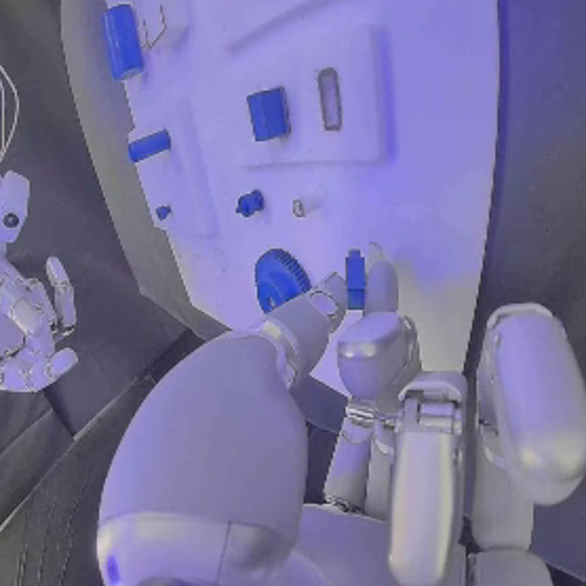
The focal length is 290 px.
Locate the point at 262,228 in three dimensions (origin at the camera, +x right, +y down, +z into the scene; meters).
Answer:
(-0.025, -0.043, 0.236)

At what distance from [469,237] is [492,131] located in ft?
0.134

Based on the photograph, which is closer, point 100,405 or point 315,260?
point 315,260

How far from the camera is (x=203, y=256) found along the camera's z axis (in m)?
0.345

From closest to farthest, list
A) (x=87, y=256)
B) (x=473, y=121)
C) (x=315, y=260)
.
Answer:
(x=473, y=121), (x=315, y=260), (x=87, y=256)

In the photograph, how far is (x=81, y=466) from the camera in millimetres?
901

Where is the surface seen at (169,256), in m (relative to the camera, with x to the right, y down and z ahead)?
(-0.201, -0.052, 0.450)

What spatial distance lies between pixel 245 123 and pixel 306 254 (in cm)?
8.6

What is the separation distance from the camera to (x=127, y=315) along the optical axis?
124.6 cm

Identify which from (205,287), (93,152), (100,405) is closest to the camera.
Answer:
(205,287)

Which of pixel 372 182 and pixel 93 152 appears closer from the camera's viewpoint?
pixel 372 182

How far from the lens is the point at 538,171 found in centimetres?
8.9

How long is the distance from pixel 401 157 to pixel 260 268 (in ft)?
0.459

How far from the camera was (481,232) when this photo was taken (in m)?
0.113

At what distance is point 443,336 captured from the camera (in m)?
0.148

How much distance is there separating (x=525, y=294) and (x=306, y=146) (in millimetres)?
131

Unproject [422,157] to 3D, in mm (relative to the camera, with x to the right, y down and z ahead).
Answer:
(59, -52, 121)

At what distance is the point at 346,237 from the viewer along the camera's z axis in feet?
0.580

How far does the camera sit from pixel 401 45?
0.105 meters

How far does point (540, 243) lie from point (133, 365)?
1.610 m

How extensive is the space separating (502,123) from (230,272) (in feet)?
0.884

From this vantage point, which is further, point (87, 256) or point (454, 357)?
point (87, 256)

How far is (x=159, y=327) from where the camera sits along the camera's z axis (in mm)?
1441
